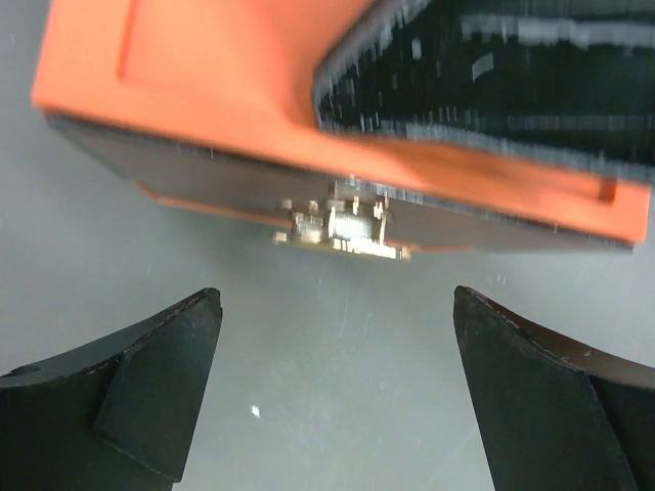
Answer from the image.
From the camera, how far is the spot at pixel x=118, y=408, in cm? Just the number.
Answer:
8.2
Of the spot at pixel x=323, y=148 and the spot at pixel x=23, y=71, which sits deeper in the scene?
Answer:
spot at pixel x=23, y=71
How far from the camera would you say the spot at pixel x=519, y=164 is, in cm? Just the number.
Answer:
10.9
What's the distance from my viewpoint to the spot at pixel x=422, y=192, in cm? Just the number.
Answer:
10.3
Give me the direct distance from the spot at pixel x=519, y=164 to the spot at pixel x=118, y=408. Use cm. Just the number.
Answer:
11.4
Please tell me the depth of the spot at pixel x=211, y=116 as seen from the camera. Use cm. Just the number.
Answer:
9.0
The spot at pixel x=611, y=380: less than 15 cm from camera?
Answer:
Yes
